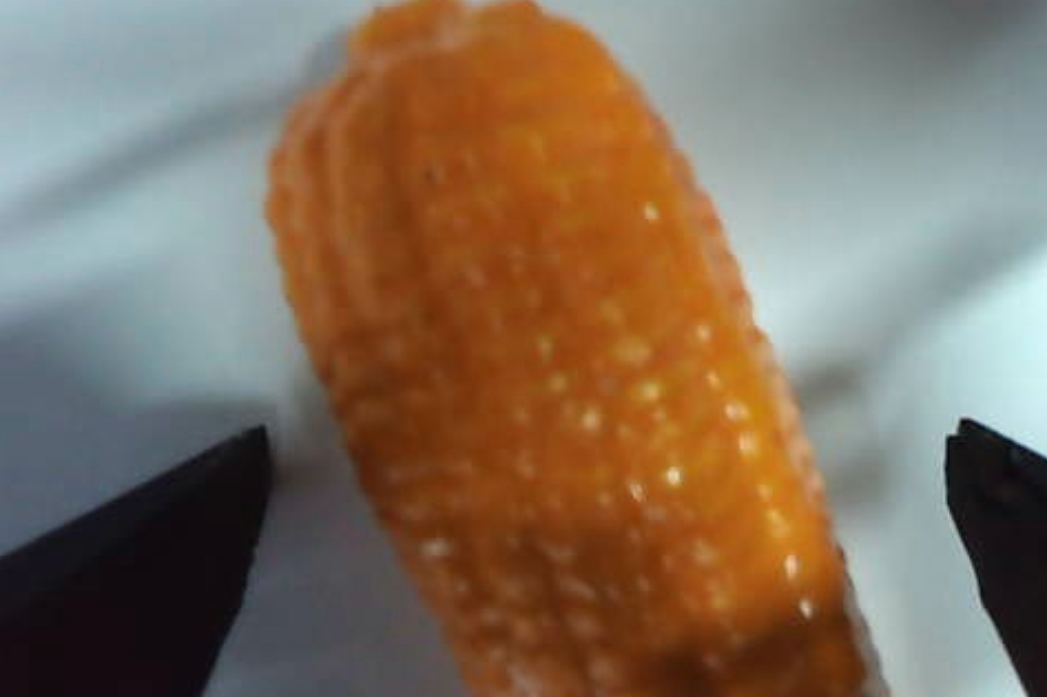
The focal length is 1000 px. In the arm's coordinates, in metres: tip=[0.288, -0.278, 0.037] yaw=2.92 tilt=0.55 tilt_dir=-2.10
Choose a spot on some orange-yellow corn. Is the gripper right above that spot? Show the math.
Orange-yellow corn: at (563, 403)
Going straight down, the gripper lands at: (611, 458)
Error right in the picture ≈ -0.011 m
Error up in the picture ≈ 0.007 m
Picture right, in the arm's axes = (cos(yaw), sin(yaw)) = (cos(2.92), sin(2.92)) = (-0.976, 0.220)
Picture up, in the arm's axes = (-sin(yaw), cos(yaw)) = (-0.220, -0.976)
Move = error right × picture right + error up × picture up = -0.011 × (-0.976, 0.220) + 0.007 × (-0.220, -0.976) = (0.009, -0.009) m
New position = tip + move = (0.288, -0.278) + (0.009, -0.009) = (0.297, -0.287) m
Distance to move = √(0.009² + (-0.009)²) = 0.013 m
Lined up (within 0.02 m)? 0.013 < 0.02, so yes
